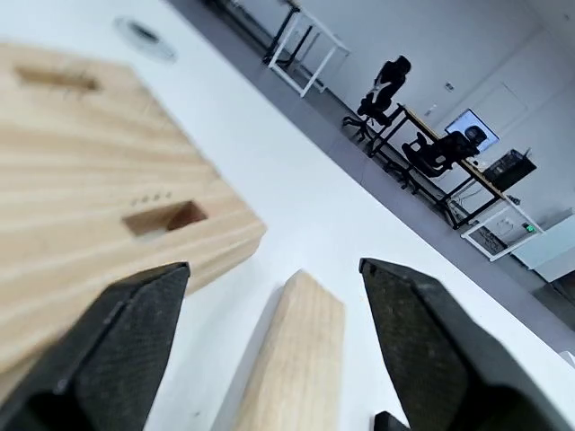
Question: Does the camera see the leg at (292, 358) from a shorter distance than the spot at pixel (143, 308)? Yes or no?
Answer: No

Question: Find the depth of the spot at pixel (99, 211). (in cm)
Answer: 11.9 cm

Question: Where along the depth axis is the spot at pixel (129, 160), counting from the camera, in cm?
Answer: 14.8 cm

